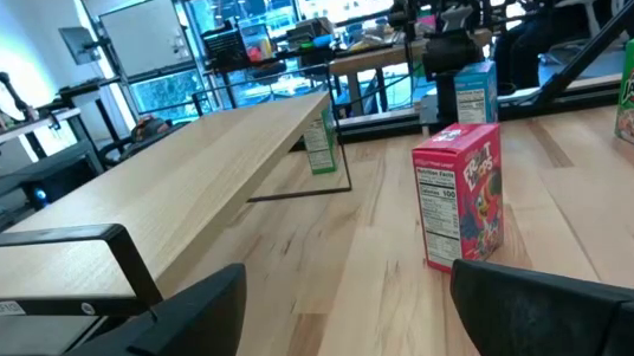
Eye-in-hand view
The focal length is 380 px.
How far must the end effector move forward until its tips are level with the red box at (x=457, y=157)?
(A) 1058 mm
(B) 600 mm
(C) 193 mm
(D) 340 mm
C

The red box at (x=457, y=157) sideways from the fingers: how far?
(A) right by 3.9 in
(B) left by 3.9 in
A

